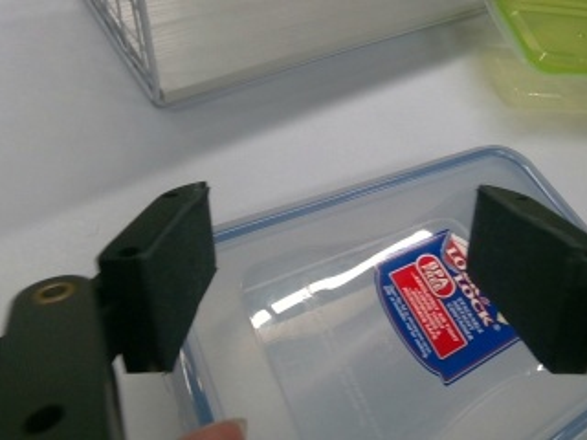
- Find the distance between point [514, 398] and the camera. Roughly is fine. Tell me briefly.
- Along the camera's viewing axis, point [514, 398] is 8 inches out.
- How far is point [30, 226] from me, looking through this camera? Roughly is fine. Tell me briefly.
- The depth at point [30, 226] is 8 inches.
- What's the depth of point [580, 154] in this frame? Roughly is fine. Use a full sentence.
- From the viewpoint of this photo, point [580, 154] is 12 inches away.
- How far off is point [164, 279] from whoever took this picture? Roughly is fine. Tell me briefly.
- The z-distance from the camera to point [164, 279] is 3 inches.
- What's the z-distance of point [193, 396] from the camera? Roughly is fine. Tell me briefly.
- From the lens, point [193, 396] is about 7 inches away.
- Figure out whether point [441, 422] or point [347, 200] is nearer the camera. Use a full sentence.
- Between point [347, 200] and point [441, 422], the one more in the foreground is point [441, 422].
- Point [30, 226] is how far from point [193, 396]? Roughly is fine. Tell me briefly.
- The estimated distance from point [30, 226] to point [193, 396] is 5 inches.
- What's the straight distance from point [164, 279] over to point [347, 200]? Roughly is fine. Use a full sentence.
- The vector from point [164, 279] to point [347, 200] has a length of 7 inches.
